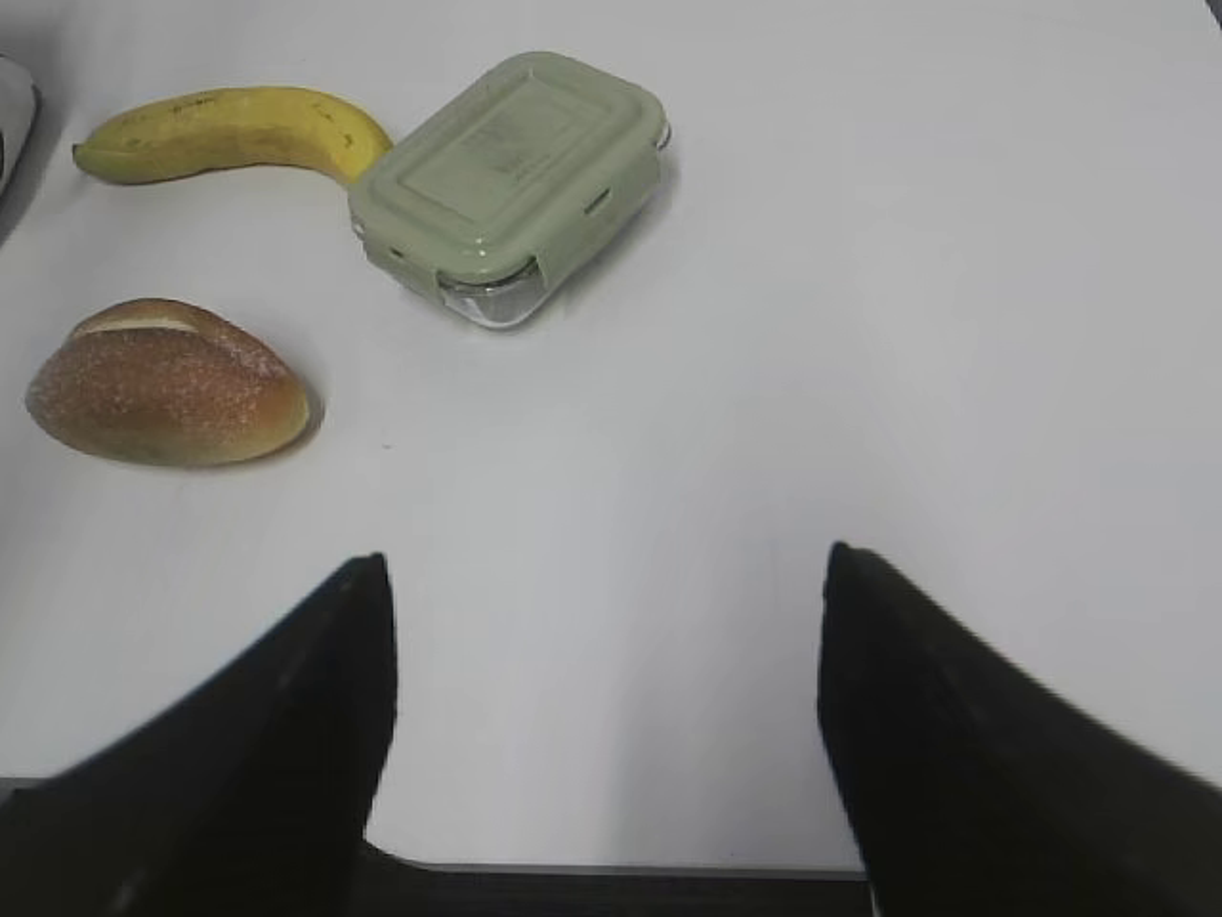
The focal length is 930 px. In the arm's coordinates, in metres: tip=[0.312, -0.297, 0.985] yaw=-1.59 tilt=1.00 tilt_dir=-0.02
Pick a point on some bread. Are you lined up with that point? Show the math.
Bread: at (167, 384)
Where the gripper would land if it went straight down: (601, 870)
Error right in the picture ~ -0.166 m
Error up in the picture ~ 0.171 m
Picture right, in the arm's axes = (cos(yaw), sin(yaw)) = (cos(-1.59), sin(-1.59)) = (-0.019, -1.000)
Picture up, in the arm's axes = (-sin(yaw), cos(yaw)) = (1.000, -0.019)
Move = error right * picture right + error up * picture up = -0.166 * (-0.019, -1.000) + 0.171 * (1.000, -0.019) = (0.174, 0.163) m
Target = tip + move = (0.312, -0.297) + (0.174, 0.163) = (0.486, -0.134) m
Length of the move = sqrt(0.174**2 + 0.163**2) = 0.238 m
Lined up (within 0.02 m)? 0.238 >= 0.02, so no
